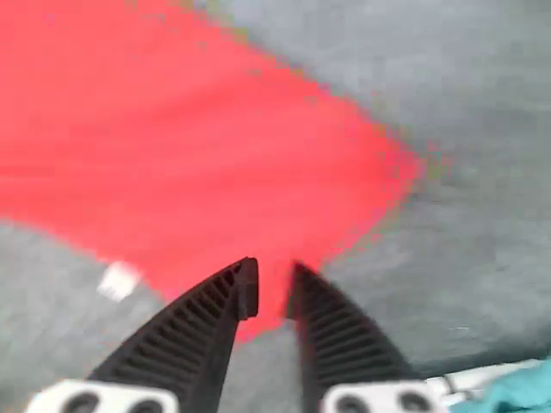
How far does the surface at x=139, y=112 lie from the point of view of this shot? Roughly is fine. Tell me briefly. 197 mm, roughly.
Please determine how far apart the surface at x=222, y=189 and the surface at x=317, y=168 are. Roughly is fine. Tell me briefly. About 53 mm, straight-line.
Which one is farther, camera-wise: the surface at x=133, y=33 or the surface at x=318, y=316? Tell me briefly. That's the surface at x=133, y=33.
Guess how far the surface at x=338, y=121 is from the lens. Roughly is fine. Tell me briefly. Looks like 202 mm.
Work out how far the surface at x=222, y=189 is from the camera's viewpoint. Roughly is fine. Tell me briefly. It's roughly 213 mm from the lens.
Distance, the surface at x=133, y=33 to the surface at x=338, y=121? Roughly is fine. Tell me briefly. I'd say 108 mm.
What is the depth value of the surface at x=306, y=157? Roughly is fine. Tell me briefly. Approximately 208 mm.
